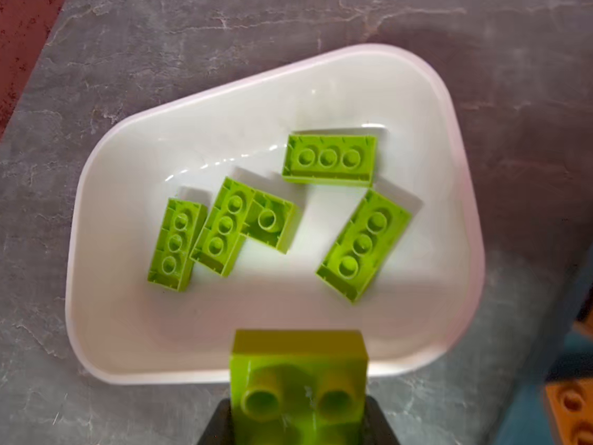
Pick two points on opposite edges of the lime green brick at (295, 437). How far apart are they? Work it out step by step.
Real span ≈ 2.7 cm
Opposite edges: (235, 437), (359, 437)
Span in the image = 359 - 235 = 124 px
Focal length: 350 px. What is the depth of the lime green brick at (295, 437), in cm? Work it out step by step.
Distance from the camera = focal length × real span / span in the image = 350 × 2.7 / 124 = 7.6 cm
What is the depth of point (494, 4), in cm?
24.7
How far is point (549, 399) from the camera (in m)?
0.170
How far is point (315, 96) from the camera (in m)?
0.229
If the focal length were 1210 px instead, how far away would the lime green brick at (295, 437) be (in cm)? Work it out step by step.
Distance from the camera = focal length × real span / span in the image = 1210 × 2.7 / 124 = 26.3 cm
